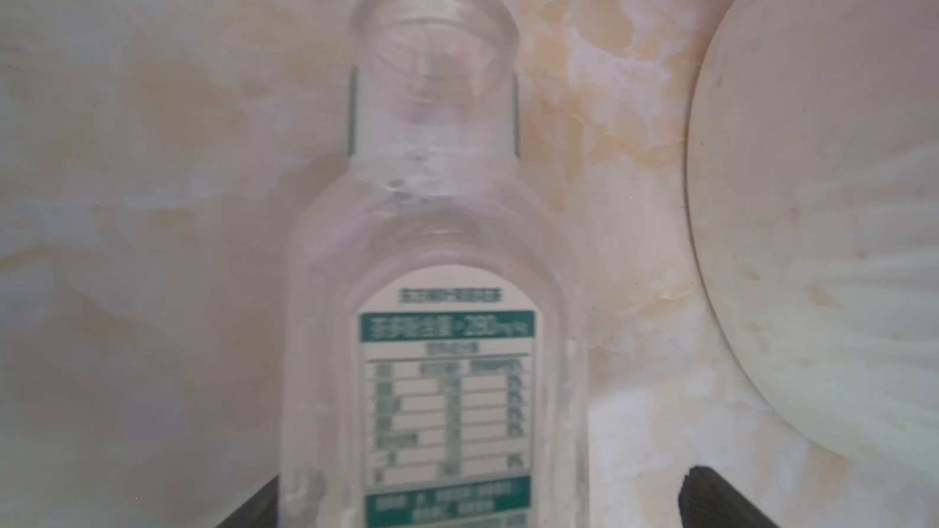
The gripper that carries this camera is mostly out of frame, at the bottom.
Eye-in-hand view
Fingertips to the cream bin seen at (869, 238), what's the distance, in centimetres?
11
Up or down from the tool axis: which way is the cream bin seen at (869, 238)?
up
